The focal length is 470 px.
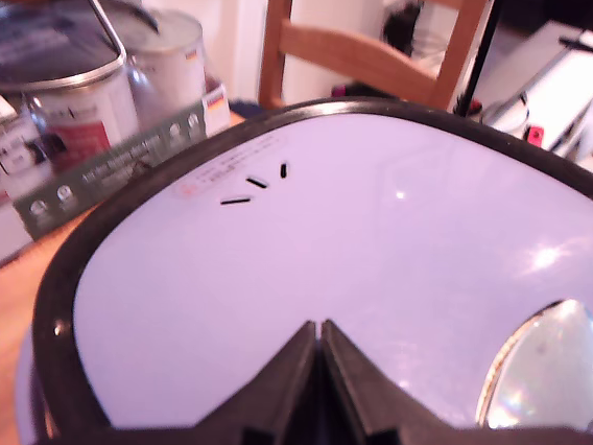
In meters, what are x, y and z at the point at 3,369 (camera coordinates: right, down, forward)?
(-0.225, 0.113, 0.365)

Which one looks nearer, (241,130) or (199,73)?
(241,130)

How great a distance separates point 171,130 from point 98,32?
0.121 m

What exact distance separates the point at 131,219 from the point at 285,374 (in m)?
0.131

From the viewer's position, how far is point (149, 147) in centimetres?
52.3

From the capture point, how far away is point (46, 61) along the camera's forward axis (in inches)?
18.09

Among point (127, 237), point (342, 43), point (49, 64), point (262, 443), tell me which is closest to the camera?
point (262, 443)

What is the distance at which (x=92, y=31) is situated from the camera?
0.502 meters

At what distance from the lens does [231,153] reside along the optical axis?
24.0 centimetres

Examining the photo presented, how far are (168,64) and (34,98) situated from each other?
5.17 inches

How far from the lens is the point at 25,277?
0.427 metres

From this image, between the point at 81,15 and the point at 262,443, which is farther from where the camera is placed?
the point at 81,15

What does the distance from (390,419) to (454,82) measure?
0.676 meters

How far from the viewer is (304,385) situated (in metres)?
0.100

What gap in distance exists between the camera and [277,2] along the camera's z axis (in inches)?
30.38

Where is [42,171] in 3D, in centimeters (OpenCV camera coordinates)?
(-23.8, -4.7, 44.7)

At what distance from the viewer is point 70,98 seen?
44.6cm

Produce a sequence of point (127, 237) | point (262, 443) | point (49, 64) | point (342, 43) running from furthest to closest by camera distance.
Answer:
point (342, 43), point (49, 64), point (127, 237), point (262, 443)

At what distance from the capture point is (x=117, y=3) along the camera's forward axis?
21.18 inches

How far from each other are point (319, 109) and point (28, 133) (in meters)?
0.299

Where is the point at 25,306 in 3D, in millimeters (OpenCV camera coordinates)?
(-231, 72, 407)

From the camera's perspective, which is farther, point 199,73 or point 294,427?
point 199,73

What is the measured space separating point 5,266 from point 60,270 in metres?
0.307
